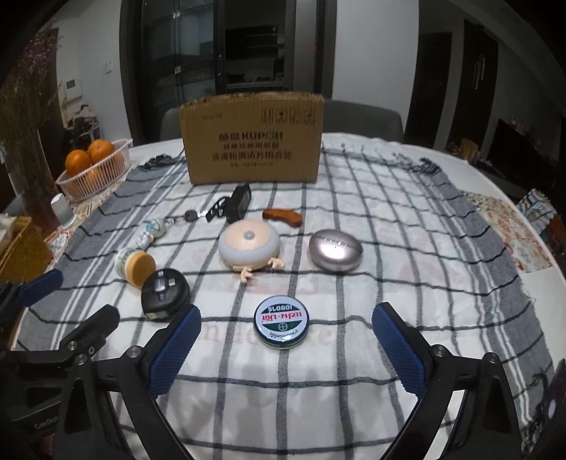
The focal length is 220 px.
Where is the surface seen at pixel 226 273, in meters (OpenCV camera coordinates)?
(-0.066, 0.033, 0.235)

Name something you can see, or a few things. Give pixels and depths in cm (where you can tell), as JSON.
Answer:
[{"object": "tin", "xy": [281, 326], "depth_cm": 17.4}, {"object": "desk", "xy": [472, 324]}]

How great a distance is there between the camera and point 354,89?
1140 mm

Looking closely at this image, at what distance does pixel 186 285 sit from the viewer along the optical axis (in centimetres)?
20.1

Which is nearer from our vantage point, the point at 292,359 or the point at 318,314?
the point at 292,359

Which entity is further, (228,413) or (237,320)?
(237,320)

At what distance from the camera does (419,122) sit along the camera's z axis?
237.1 centimetres

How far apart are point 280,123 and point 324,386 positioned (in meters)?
0.337

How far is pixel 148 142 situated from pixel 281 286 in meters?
1.959

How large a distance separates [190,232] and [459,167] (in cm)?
84.2

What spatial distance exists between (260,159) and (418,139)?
3247mm

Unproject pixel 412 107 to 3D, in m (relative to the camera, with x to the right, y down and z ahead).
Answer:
(0.924, -1.001, 1.167)

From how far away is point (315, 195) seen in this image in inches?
13.87

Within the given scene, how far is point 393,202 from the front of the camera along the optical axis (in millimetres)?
349

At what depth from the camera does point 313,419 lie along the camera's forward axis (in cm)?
13.0

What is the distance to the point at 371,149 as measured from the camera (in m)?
0.550

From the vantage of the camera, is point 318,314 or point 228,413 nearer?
point 228,413

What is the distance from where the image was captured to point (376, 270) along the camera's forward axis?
23.9 cm
